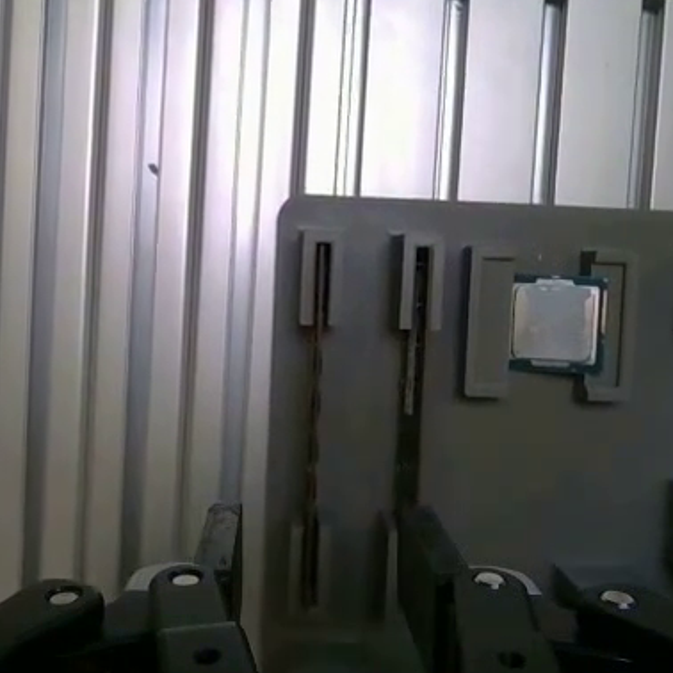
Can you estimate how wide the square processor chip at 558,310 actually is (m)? To grasp the square processor chip at 558,310, the gripper must open about 0.034 metres.
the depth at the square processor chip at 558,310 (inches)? The z-distance from the camera to the square processor chip at 558,310 is 10.5 inches.
